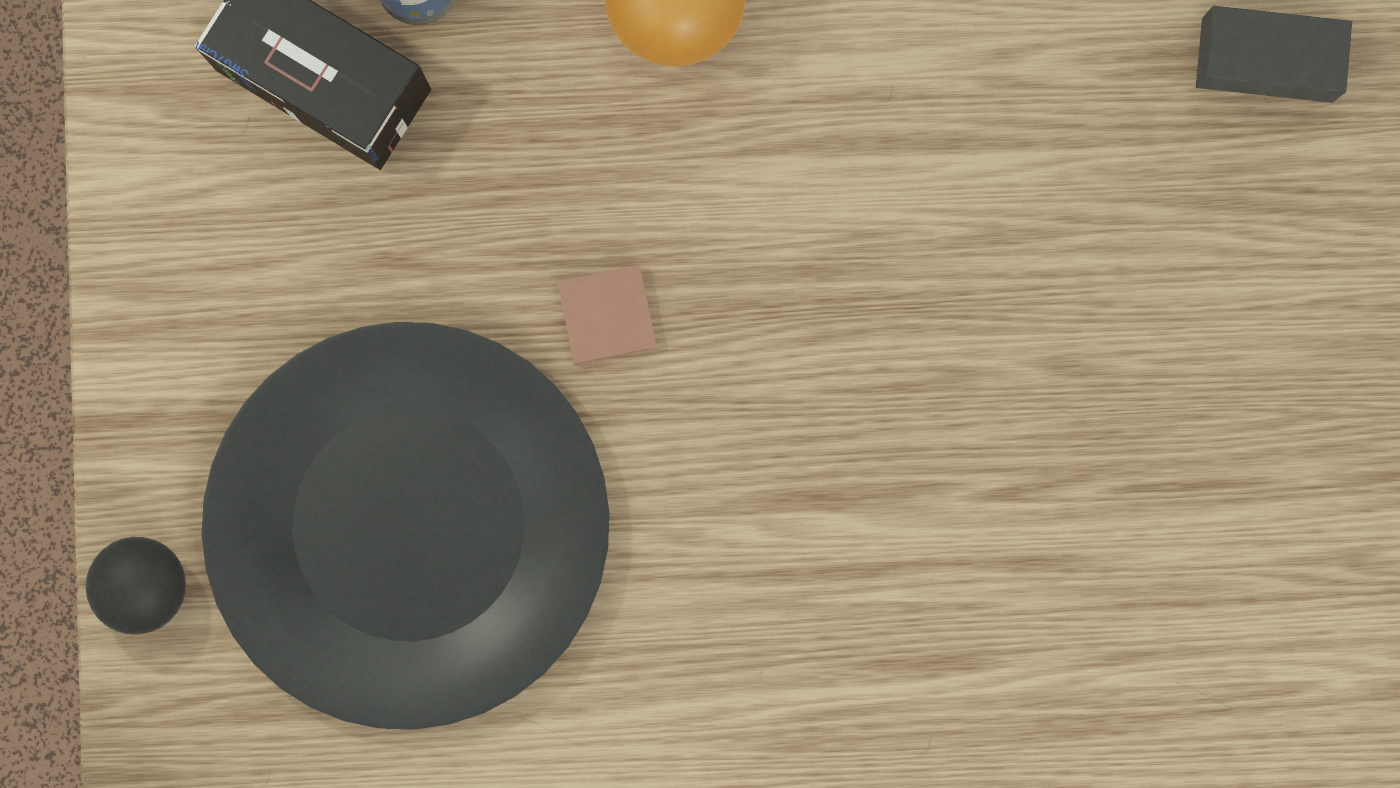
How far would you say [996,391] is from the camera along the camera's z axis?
4.429 ft

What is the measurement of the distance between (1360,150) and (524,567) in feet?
1.85

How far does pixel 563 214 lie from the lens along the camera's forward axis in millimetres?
1358

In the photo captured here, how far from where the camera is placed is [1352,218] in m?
1.36

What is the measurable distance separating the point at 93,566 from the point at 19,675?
40.83 inches

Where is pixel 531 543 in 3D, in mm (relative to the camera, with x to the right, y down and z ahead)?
(-100, 89, 1335)

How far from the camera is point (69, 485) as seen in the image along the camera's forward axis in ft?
7.47

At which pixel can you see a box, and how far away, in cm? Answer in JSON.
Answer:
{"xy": [318, 72], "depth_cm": 130.1}

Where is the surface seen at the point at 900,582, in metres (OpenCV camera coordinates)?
(0.119, 0.112, 1.339)

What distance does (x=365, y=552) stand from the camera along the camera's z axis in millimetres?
1335

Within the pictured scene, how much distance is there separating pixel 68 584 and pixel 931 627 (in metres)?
1.21

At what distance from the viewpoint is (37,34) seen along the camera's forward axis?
2.32m

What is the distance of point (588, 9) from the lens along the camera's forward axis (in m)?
1.37

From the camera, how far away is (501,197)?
4.459ft

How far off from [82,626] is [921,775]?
0.50 m

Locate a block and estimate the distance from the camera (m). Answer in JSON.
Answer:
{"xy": [1274, 54], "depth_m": 1.338}
